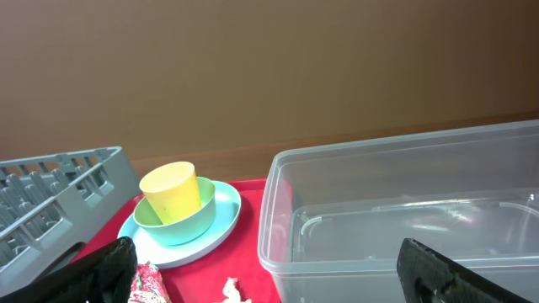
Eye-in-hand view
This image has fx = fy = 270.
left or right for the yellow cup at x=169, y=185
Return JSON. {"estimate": "left"}
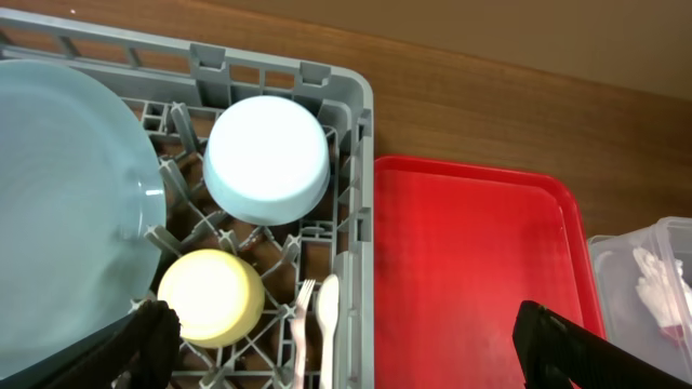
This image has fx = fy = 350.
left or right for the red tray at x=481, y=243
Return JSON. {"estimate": "right"}
